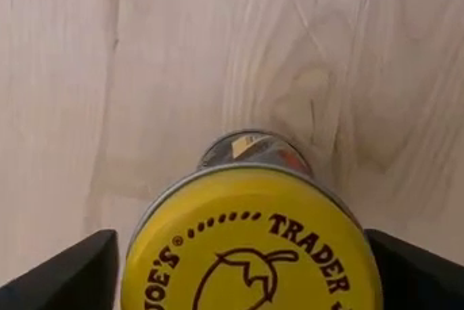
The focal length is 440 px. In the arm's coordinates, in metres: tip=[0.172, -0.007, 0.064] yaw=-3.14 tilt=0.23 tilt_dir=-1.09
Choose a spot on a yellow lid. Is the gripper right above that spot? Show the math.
Yellow lid: pixel (252, 286)
Spot straight below the gripper: (235, 255)
Error right in the image ≈ 0.003 m
Error up in the image ≈ 0.007 m (as if seen from straight overhead; perspective puts the point's pixel below the landing spot)
Image right, in the arm's axes = (cos(yaw), sin(yaw)) = (cos(-3.14), sin(-3.14)) = (-1.000, -0.002)
Image up, in the arm's axes = (-sin(yaw), cos(yaw)) = (0.002, -1.000)
Move = error right × image right + error up × image up = 0.003 × (-1.000, -0.002) + 0.007 × (0.002, -1.000) = (-0.003, -0.007) m
Goal = tip + move = (0.172, -0.007) + (-0.003, -0.007) = (0.169, -0.014) m
Length of the move = √((-0.003)² + (-0.007)²) = 0.008 m
Lined up (within 0.02 m)? 0.008 < 0.02, so yes
